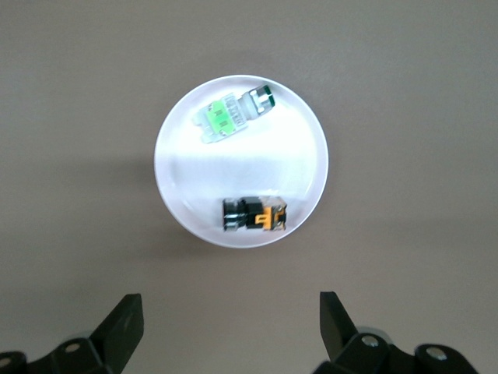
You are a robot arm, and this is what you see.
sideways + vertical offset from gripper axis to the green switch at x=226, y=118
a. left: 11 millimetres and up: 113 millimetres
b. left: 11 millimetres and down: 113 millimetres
a
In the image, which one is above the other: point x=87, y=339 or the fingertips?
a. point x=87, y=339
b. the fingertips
b
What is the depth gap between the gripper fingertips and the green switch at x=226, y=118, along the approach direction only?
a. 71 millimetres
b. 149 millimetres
b
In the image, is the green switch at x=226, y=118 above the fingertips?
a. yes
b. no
a
